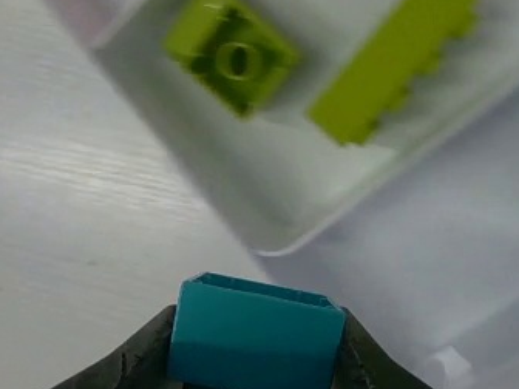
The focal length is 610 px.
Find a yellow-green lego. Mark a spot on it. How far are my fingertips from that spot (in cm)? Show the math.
Where the fingertips would meet: at (256, 319), depth: about 14.9 cm
Yellow-green lego: at (436, 14), depth: about 19.0 cm
Ahead = object depth - fingertip depth = 19.0 - 14.9 = 4.1 cm
Right of the fingertips: about 5.5 cm
Down from the fingertips: about -9.1 cm
Distance = sqrt(ahead^2 + right^2 + down^2) = sqrt(4.1^2 + 5.5^2 + (-9.1)^2) = 11.4 cm
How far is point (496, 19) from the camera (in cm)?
21.5
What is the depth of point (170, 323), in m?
0.128
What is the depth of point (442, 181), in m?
0.239
